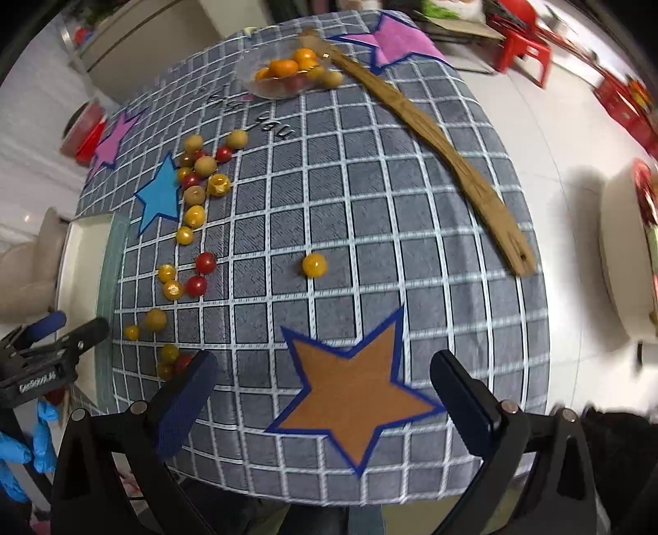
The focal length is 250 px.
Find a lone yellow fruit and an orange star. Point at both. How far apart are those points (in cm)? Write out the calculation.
Lone yellow fruit: pixel (315, 264), depth ~ 21.2 cm
Orange star: pixel (358, 395), depth ~ 20.2 cm
Offset across the image ~ 11.8 cm
Depth offset = 21.2 - 20.2 = 1.0 cm
Straight-line distance = sqrt(offset across the image**2 + depth offset**2) = sqrt(11.8**2 + 1.0**2) = 11.8 cm
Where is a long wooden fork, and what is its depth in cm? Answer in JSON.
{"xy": [432, 136], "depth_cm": 21.5}
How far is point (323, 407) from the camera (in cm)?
20.5
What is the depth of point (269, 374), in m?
0.219
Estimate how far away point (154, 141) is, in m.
0.310
